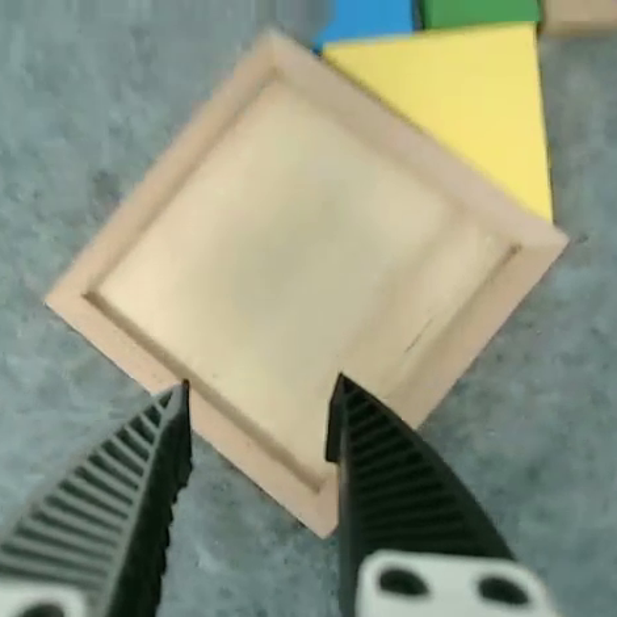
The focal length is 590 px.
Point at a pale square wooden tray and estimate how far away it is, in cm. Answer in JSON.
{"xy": [294, 263], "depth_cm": 19.5}
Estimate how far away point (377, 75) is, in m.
0.191
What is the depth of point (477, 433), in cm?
18.4
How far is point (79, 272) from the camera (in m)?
0.199
